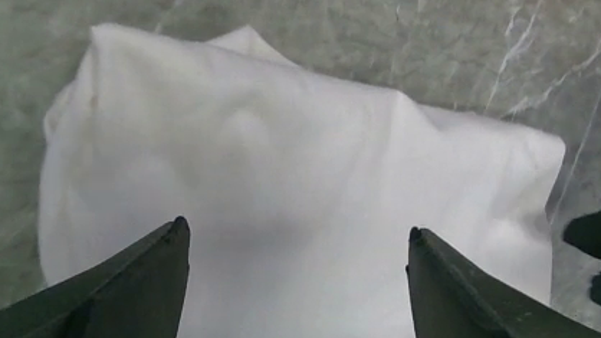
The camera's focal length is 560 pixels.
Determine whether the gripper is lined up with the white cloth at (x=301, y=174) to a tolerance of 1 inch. no
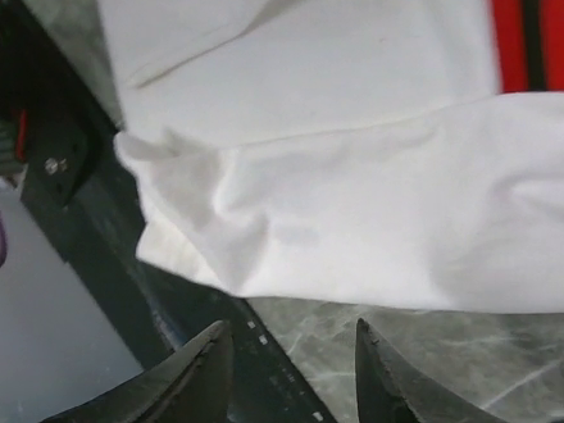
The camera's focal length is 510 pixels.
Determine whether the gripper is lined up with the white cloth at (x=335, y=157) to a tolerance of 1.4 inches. yes
